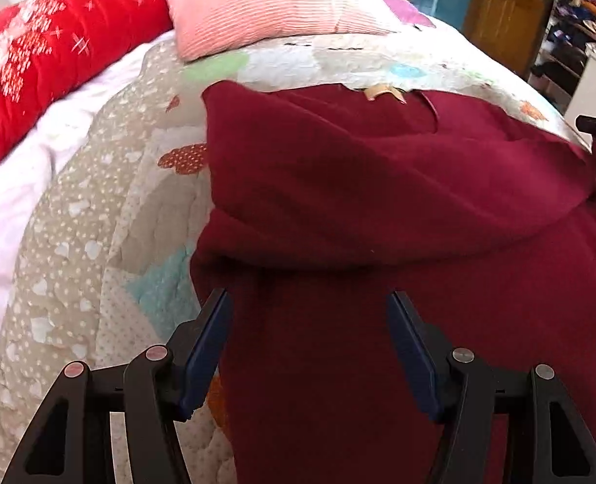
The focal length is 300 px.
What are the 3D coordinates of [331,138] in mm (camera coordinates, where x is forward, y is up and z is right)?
(177, 64, 21)

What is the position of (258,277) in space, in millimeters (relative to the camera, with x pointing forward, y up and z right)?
(155, -18, -20)

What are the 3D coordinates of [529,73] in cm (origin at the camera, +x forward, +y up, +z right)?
(154.8, 130.5, 182.1)

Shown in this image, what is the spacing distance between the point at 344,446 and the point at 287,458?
2.4 centimetres

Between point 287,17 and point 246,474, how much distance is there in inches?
20.18

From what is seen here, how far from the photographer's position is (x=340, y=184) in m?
0.170

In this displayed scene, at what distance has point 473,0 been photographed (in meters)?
1.911

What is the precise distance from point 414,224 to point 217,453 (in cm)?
15.8

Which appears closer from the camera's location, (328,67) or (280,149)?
(280,149)

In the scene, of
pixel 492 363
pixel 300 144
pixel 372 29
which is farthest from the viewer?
pixel 372 29

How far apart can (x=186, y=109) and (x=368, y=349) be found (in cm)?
27.9

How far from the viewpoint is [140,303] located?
152 mm

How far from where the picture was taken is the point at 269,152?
17.7cm

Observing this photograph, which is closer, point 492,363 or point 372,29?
point 492,363

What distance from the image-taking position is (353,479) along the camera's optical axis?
0.309ft

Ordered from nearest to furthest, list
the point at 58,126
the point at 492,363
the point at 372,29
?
the point at 492,363
the point at 58,126
the point at 372,29

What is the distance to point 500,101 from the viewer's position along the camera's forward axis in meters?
0.317

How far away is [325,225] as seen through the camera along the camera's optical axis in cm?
15.9

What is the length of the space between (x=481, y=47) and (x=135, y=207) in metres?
3.237

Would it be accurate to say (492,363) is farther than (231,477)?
Yes

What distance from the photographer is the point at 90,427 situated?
5.1 cm

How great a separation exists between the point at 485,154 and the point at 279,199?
7.31 inches

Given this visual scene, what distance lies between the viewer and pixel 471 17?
6.684 feet
